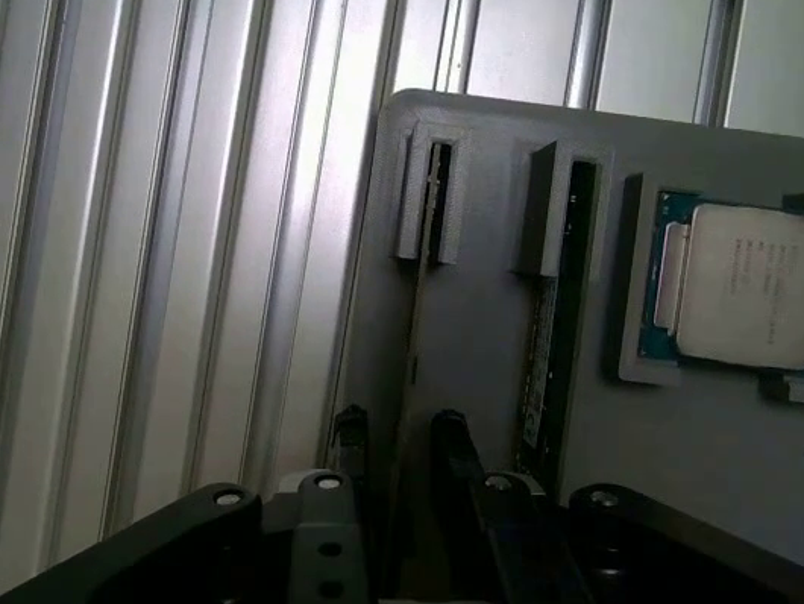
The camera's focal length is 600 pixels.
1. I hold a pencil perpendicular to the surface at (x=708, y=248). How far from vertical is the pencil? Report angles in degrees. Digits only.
0
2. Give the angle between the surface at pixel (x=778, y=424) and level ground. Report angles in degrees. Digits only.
2
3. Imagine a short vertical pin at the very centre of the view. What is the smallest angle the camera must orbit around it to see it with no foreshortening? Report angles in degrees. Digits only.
84
